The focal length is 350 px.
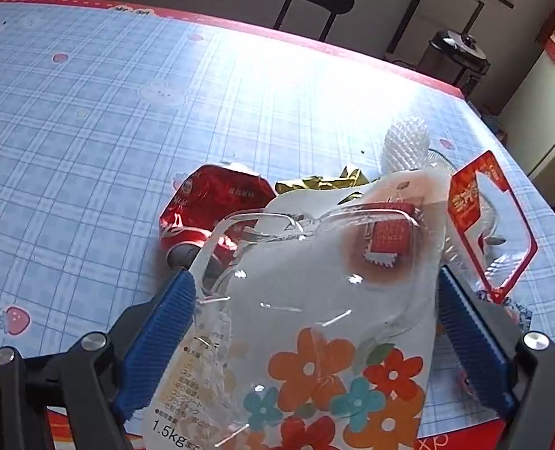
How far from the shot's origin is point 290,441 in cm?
10.9

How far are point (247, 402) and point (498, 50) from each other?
6.531ft

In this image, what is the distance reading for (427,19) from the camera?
128.2 centimetres

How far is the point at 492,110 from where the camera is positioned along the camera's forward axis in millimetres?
1706

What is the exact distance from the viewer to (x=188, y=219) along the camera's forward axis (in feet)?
0.924

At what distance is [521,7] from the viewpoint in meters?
1.177

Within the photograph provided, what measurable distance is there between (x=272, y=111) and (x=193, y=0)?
41.99 inches

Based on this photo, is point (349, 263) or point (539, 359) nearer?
point (539, 359)

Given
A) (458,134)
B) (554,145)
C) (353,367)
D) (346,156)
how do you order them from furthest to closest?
(554,145)
(458,134)
(346,156)
(353,367)

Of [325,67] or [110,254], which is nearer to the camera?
[110,254]

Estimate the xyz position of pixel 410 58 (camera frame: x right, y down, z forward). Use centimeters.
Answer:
(63.9, -80.1, 146.7)

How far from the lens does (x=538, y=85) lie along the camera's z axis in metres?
1.316

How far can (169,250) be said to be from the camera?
0.256 metres

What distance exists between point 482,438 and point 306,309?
0.906 feet

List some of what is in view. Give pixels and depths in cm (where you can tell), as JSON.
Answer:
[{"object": "gold wrapper", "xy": [320, 182]}, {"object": "tabletop", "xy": [30, 133], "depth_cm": 31.2}, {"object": "crushed red can", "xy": [213, 207], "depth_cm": 29.2}, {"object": "red-edged packet", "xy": [484, 213]}, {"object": "clear plastic package", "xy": [314, 326]}]

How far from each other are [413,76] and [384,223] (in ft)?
2.059

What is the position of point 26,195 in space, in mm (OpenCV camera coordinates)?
(-245, -19, 275)

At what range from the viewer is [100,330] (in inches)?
9.27
